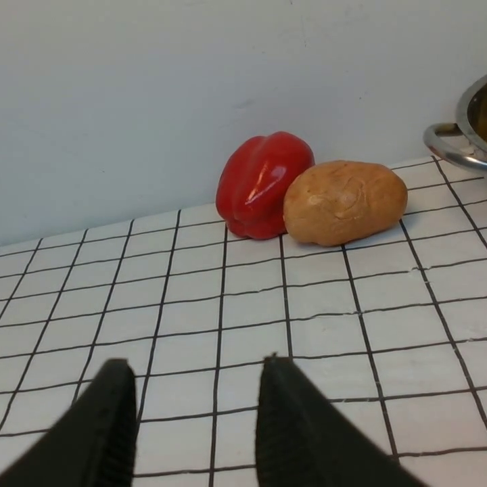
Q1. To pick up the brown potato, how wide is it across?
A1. About 6.1 cm

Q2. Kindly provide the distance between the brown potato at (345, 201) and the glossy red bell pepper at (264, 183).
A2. About 6.8 cm

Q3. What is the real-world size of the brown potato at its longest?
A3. About 9.1 cm

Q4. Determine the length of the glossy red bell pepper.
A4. About 9.2 cm

